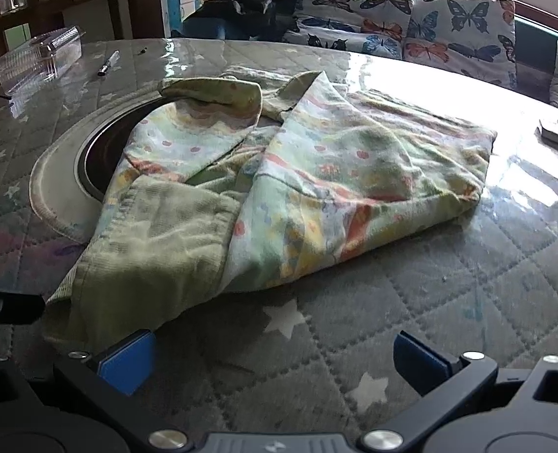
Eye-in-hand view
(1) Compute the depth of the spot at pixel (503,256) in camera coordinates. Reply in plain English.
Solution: The distance from the camera to the spot at pixel (503,256) is 220 mm.
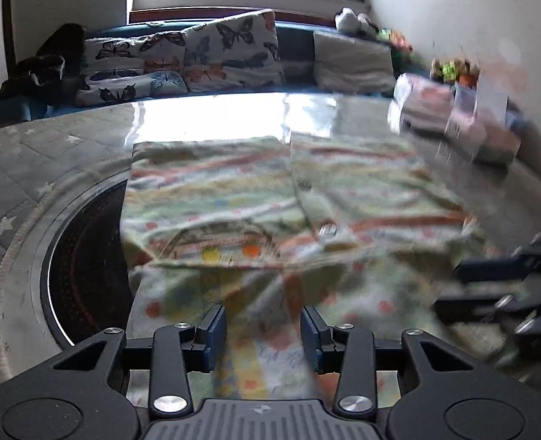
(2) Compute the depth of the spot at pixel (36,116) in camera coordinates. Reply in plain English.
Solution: The distance from the camera to the spot at pixel (36,116) is 1047 mm.
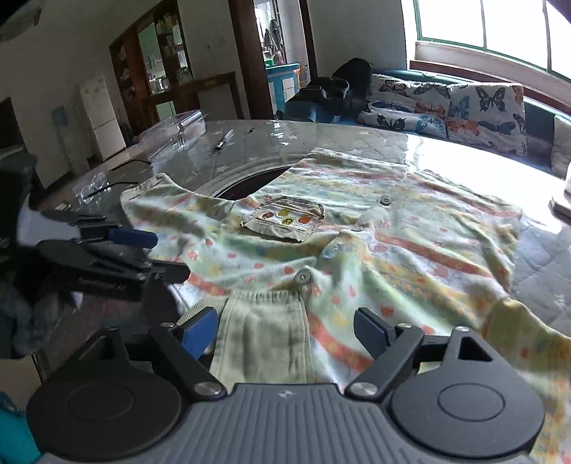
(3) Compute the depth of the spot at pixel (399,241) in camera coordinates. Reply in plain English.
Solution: The distance from the camera to the spot at pixel (399,241) is 240 mm.
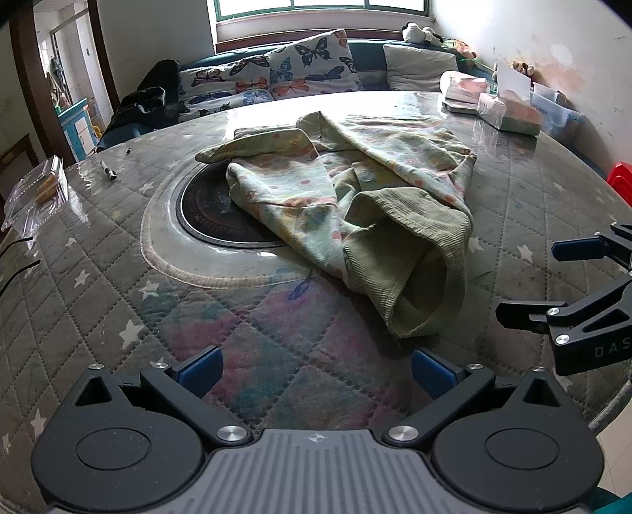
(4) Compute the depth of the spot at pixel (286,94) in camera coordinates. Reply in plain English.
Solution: The distance from the camera to the spot at pixel (286,94) is 1537 mm.
